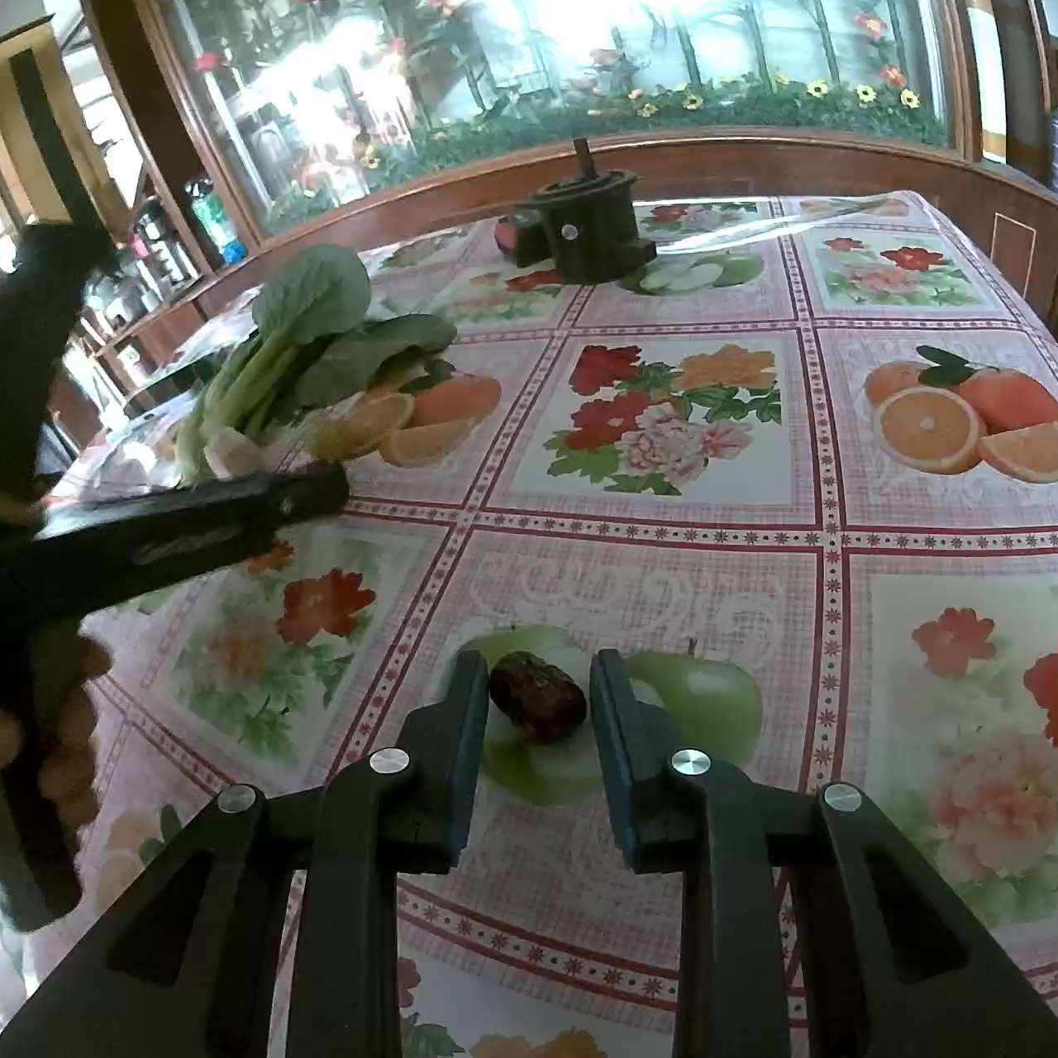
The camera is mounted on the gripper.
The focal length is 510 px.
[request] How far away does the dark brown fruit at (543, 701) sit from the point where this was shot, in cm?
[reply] roughly 11.6 cm
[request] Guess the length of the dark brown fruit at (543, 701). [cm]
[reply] roughly 2.6 cm
